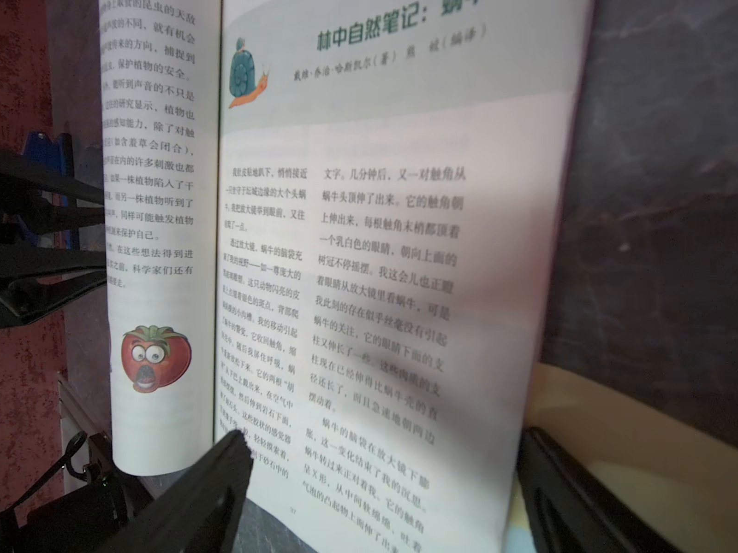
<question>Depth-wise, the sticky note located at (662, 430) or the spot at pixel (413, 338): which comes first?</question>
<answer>sticky note located at (662, 430)</answer>
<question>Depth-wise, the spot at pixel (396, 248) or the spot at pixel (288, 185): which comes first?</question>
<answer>spot at pixel (396, 248)</answer>
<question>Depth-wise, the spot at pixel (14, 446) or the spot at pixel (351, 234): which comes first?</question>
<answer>spot at pixel (351, 234)</answer>
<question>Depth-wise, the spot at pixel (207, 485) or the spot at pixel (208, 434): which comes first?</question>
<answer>spot at pixel (207, 485)</answer>
